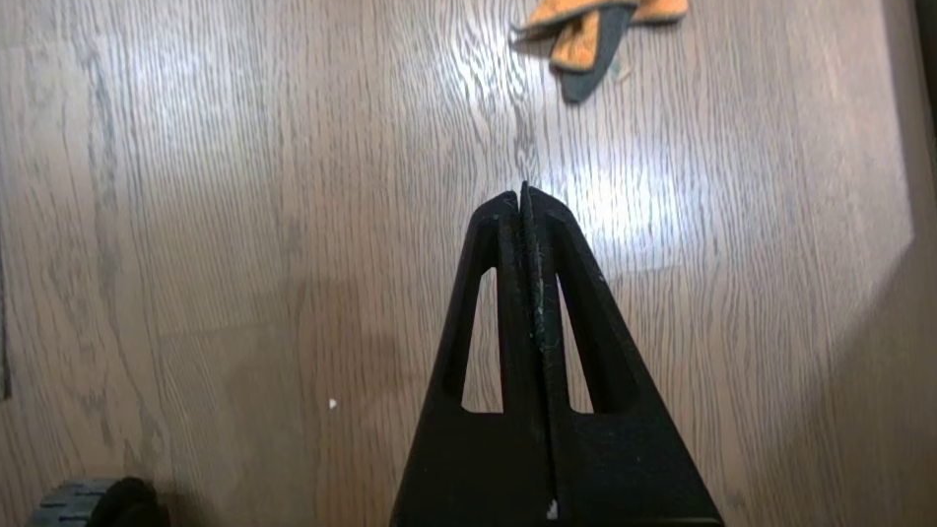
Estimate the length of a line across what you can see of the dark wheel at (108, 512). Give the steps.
Physical size: about 10.9 cm
Endpoints: (31, 514), (164, 512)
Size in the image = sqrt((164 - 31)^2 + (514 - 512)^2) = 133 px
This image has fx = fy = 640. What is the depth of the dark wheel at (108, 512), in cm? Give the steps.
Depth = focal length * physical size / size in the image = 640 * 10.9 / 133 = 52.5 cm
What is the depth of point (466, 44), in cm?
59.7
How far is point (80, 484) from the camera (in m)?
0.513
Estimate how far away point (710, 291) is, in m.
0.584
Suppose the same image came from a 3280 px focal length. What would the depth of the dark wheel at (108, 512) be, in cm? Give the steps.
Depth = focal length * physical size / size in the image = 3280 * 10.9 / 133 = 268.8 cm
